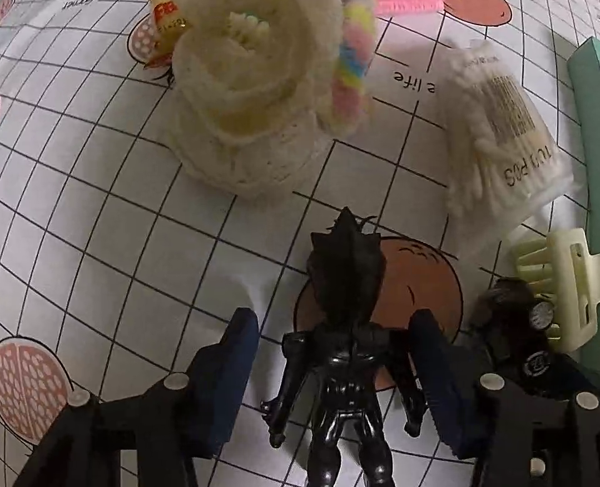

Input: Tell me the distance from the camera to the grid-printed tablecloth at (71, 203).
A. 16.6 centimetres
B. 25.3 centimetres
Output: A
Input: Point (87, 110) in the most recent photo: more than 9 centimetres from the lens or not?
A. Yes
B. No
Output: A
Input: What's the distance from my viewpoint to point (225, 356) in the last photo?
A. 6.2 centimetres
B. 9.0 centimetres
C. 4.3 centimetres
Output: B
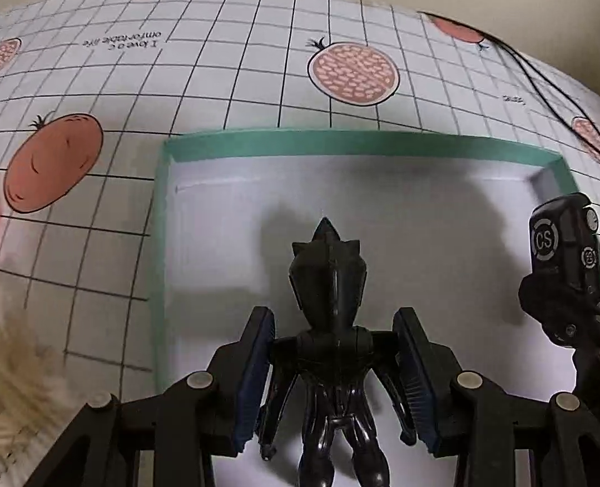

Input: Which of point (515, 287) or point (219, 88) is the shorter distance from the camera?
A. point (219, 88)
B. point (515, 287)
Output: B
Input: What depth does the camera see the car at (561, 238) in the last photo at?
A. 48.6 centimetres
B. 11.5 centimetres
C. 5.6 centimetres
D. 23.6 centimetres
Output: B
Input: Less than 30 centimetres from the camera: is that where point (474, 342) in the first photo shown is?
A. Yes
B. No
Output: A
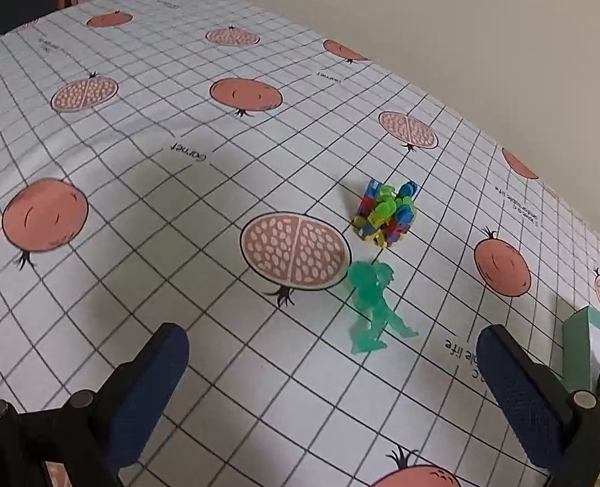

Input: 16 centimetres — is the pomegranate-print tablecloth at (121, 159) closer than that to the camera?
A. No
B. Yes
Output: A
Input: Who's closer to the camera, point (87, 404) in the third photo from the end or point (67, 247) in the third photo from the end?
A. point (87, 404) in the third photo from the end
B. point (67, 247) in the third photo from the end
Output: A
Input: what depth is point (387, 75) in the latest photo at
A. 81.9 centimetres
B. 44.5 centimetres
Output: B
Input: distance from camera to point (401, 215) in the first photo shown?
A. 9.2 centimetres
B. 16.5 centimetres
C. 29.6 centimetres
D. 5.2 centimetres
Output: B
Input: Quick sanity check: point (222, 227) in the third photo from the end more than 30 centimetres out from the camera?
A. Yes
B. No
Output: B
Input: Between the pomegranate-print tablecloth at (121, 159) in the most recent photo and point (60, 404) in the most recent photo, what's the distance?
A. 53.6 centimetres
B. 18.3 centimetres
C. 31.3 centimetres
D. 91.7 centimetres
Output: B
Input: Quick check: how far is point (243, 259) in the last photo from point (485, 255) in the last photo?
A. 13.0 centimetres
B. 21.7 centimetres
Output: B
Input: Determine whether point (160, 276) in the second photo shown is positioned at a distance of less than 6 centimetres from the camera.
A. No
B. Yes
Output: A
